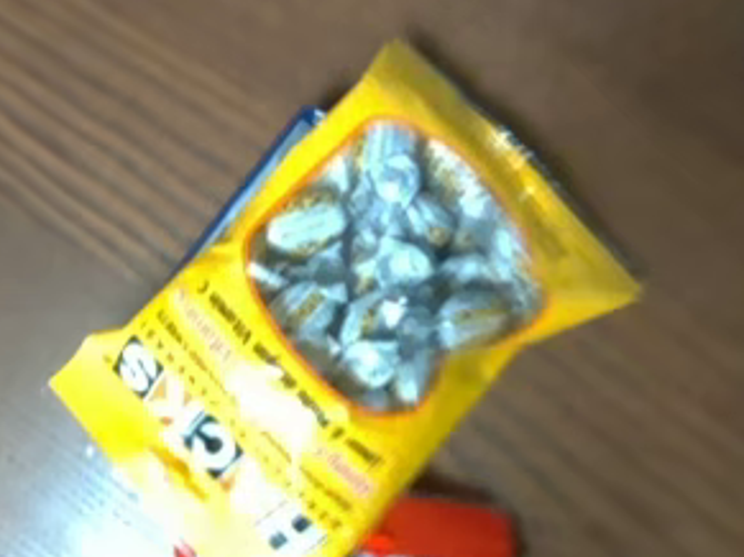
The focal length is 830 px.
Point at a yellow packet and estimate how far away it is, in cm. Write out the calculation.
Position in the image: (407, 259)
Edges: (156, 514), (529, 153)
Size in pixels = √((529 − 156)² + (514 − 153)²) = 519 px
Physical size ≈ 16.8 cm
Depth = focal length × physical size ÷ size in pixels = 830 × 16.8 ÷ 519 = 26.9 cm
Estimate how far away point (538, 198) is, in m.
0.263
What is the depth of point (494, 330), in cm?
25.5
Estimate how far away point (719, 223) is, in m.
0.267
